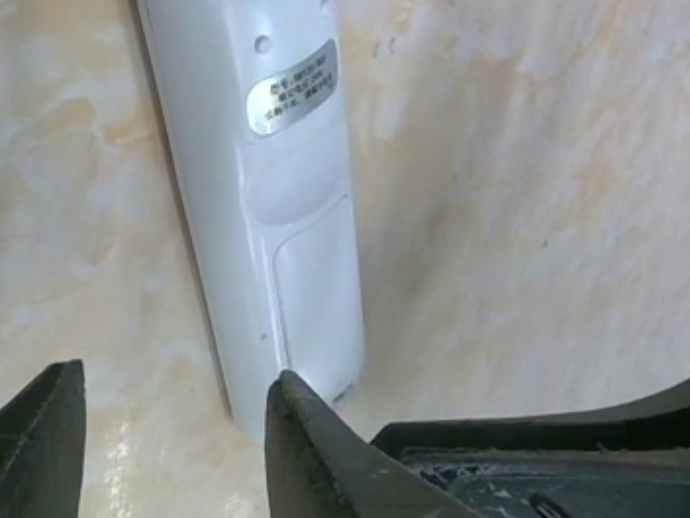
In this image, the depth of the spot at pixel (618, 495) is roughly 217 mm.
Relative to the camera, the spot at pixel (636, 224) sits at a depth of 464 mm.
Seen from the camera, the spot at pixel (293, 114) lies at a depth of 179 mm.
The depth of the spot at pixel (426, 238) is 294 mm.
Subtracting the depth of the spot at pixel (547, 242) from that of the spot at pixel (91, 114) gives -215 mm.
